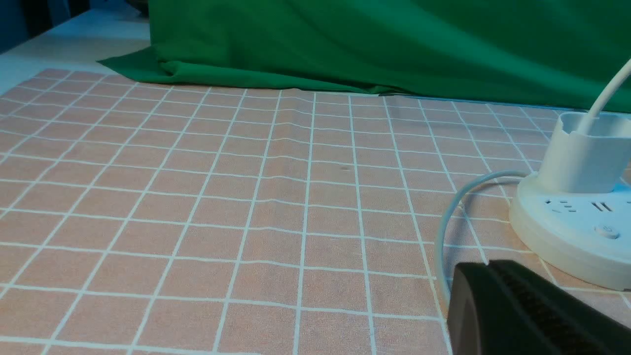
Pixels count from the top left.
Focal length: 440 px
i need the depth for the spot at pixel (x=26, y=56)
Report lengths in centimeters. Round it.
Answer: 67 centimeters
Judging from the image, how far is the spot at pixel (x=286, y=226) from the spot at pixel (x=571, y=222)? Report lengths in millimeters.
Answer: 227 millimeters
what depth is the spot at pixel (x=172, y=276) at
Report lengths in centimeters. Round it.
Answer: 32 centimeters
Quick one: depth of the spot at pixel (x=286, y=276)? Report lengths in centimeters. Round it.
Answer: 32 centimeters
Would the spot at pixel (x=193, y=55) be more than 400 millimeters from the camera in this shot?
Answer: Yes
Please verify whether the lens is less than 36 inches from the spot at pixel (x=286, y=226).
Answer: Yes
